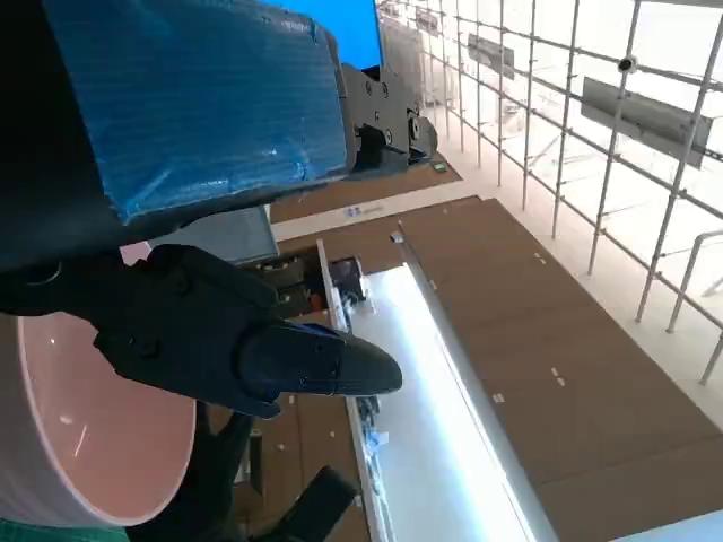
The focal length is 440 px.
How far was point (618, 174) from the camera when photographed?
9.790 feet

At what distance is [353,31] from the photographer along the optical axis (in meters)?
1.245

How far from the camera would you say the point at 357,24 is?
1.238m

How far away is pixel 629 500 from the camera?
1.828 meters

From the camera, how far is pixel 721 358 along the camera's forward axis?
2400 mm

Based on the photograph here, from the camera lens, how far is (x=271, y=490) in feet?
6.614

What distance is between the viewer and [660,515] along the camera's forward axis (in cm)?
177.1
